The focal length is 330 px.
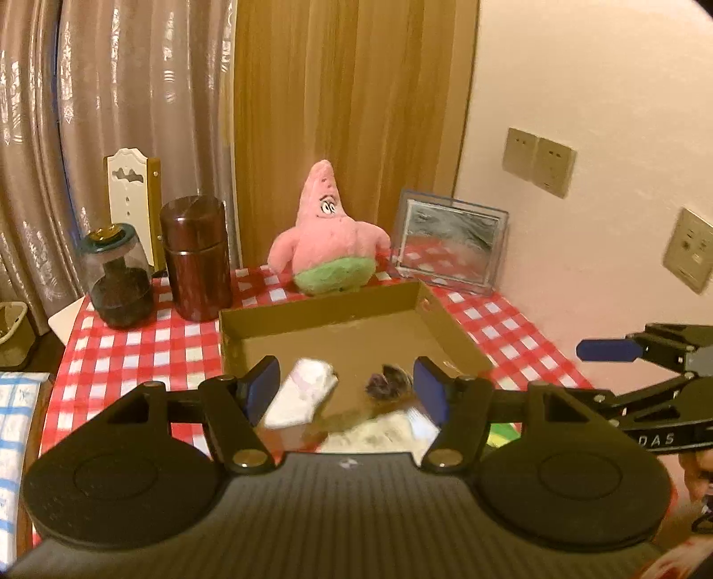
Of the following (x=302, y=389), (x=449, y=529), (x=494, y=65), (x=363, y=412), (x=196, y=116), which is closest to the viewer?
(x=449, y=529)

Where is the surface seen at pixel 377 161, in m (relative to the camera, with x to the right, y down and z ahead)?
(0.060, -0.252, 0.656)

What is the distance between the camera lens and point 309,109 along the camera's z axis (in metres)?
0.552

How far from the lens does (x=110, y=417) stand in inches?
2.53

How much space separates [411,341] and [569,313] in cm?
29.5

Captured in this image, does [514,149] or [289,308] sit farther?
[514,149]

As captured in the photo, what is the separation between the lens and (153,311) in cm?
53.5

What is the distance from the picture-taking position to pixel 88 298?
52.7cm

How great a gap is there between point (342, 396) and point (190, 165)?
48.25 inches

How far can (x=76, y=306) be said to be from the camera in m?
0.976

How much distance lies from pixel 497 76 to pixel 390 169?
320 millimetres

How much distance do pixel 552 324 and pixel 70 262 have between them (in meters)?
1.855

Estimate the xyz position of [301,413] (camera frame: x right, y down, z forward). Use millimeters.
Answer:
(-56, 159, 378)

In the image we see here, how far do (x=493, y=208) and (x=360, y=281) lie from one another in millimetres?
296

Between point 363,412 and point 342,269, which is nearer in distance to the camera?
point 363,412

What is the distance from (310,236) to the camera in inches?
21.93

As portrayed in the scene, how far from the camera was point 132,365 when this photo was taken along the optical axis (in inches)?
16.74

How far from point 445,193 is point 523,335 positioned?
39.1 centimetres

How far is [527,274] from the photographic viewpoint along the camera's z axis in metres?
0.588

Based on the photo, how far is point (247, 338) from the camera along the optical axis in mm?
503

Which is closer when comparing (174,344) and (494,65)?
(174,344)

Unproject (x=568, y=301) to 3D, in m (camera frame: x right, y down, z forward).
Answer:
(0.390, 0.034, 0.496)

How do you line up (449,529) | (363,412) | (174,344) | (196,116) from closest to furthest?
(449,529) < (363,412) < (174,344) < (196,116)
